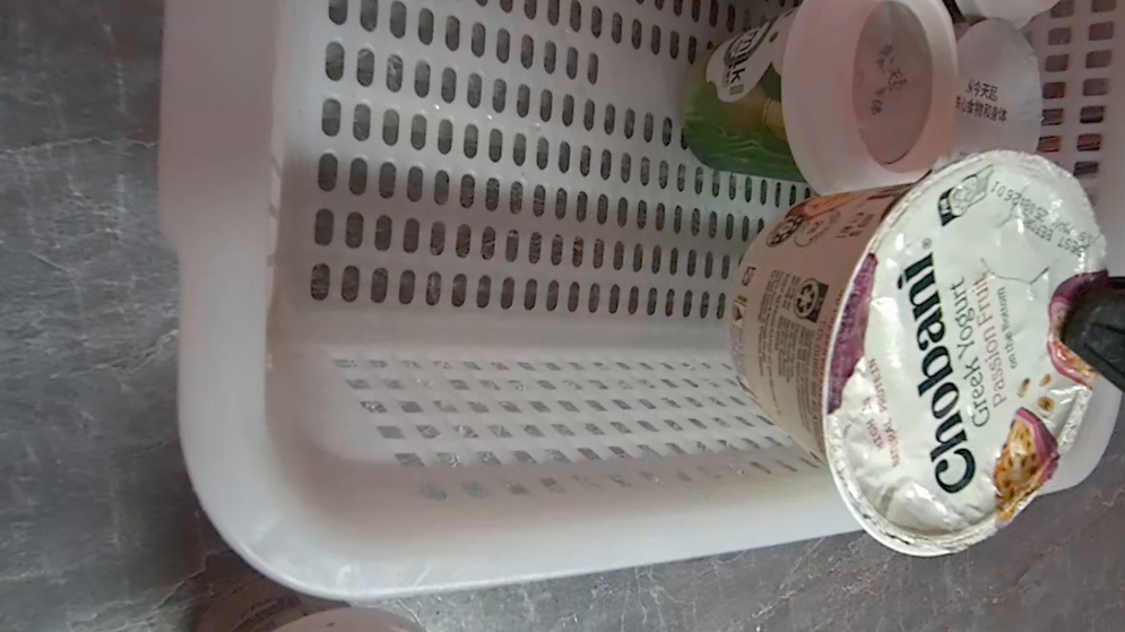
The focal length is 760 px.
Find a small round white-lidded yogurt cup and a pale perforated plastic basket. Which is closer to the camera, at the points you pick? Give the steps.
Small round white-lidded yogurt cup: at (905, 293), depth ≈ 17.8 cm
Pale perforated plastic basket: at (460, 241), depth ≈ 26.5 cm
Depths: 17.8 < 26.5
Closer: small round white-lidded yogurt cup
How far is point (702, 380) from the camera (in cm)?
28.6
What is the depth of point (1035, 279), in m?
0.191
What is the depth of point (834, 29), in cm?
24.1
